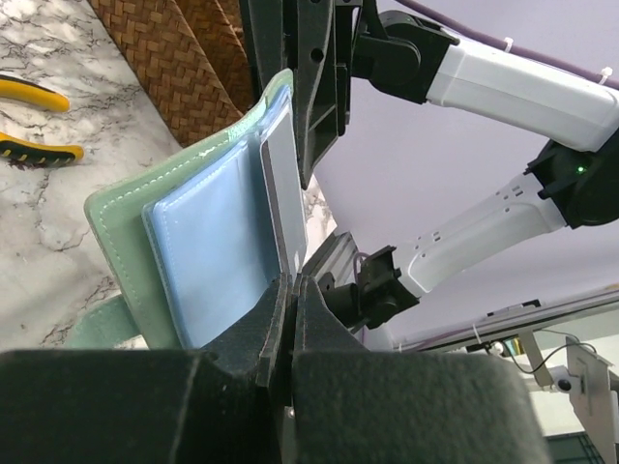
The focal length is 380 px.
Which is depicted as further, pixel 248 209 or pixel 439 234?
pixel 439 234

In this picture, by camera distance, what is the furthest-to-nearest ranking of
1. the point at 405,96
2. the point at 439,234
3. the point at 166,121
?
the point at 439,234 > the point at 166,121 > the point at 405,96

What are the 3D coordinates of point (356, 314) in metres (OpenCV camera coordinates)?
(0.060, 0.108, 0.525)

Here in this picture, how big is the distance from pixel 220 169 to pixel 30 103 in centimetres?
22.2

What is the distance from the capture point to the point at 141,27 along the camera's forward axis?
14.03 inches

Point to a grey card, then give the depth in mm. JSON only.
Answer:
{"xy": [284, 184], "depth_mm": 183}

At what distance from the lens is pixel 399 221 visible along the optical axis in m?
0.813

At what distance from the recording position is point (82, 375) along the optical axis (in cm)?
3.2

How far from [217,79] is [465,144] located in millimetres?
537

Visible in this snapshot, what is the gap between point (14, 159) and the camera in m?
0.243

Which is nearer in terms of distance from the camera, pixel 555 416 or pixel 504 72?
pixel 504 72

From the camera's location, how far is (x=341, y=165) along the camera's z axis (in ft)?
2.654

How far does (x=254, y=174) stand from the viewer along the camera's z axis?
156 millimetres

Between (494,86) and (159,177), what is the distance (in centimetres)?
31.9

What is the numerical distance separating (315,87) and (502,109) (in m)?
0.209

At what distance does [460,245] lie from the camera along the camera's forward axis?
45.1cm

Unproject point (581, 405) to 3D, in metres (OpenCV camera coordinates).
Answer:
(0.576, 0.362, 0.803)

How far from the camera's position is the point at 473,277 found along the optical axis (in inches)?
31.36
